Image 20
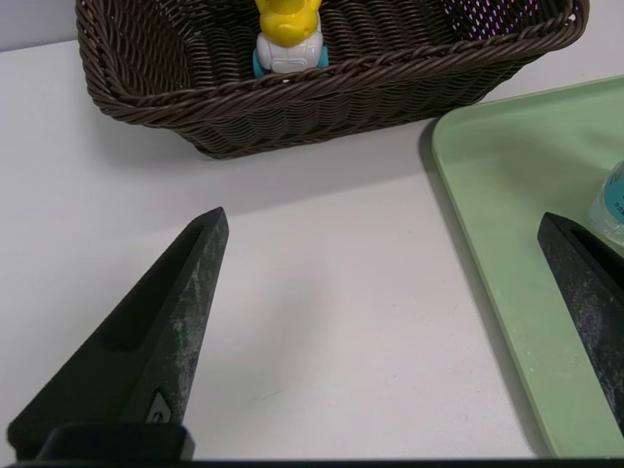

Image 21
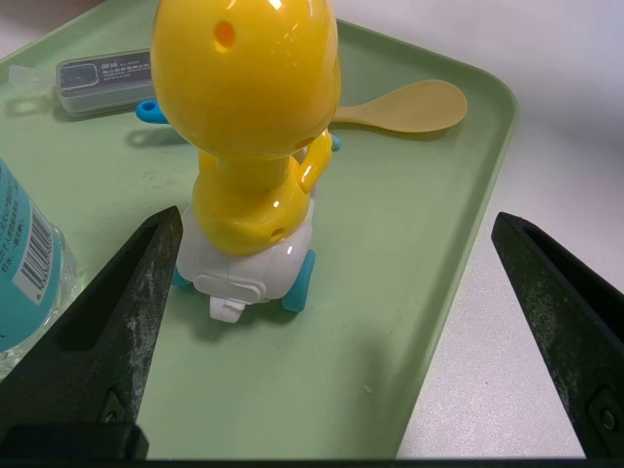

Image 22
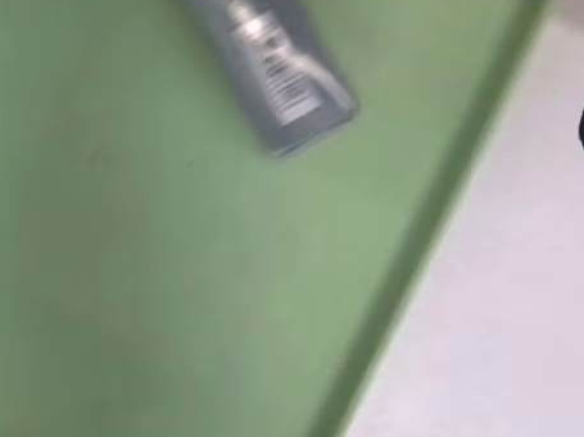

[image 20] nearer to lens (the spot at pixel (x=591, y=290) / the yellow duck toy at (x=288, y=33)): spot at pixel (x=591, y=290)
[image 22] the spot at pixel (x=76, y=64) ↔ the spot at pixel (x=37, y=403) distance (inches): 5
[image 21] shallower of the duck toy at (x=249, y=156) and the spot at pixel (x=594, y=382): spot at pixel (x=594, y=382)
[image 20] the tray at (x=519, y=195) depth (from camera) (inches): 12
